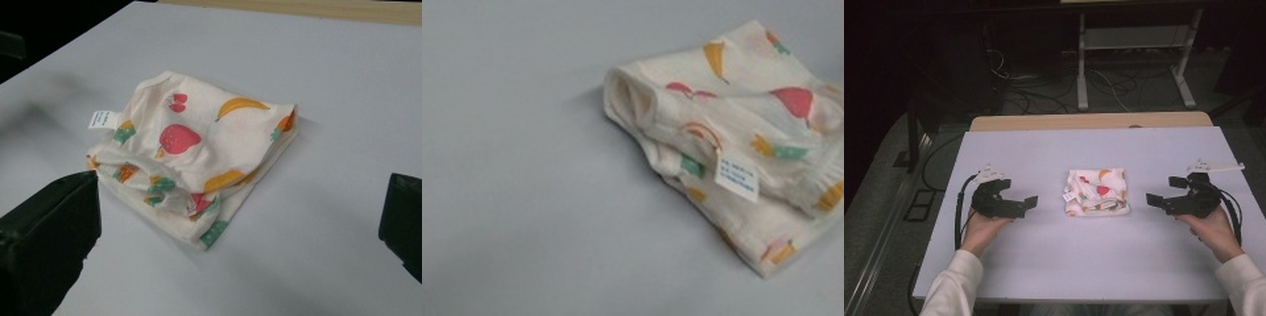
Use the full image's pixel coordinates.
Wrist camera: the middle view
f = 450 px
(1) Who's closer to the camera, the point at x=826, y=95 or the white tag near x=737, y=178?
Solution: the white tag near x=737, y=178
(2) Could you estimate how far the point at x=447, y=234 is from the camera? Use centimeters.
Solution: 17.9 cm
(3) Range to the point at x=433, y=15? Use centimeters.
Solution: 28.4 cm
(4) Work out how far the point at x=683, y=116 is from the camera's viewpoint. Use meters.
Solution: 0.219 m
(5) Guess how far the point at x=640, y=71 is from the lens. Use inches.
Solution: 10.0 in
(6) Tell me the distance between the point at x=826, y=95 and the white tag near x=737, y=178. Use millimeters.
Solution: 129 mm
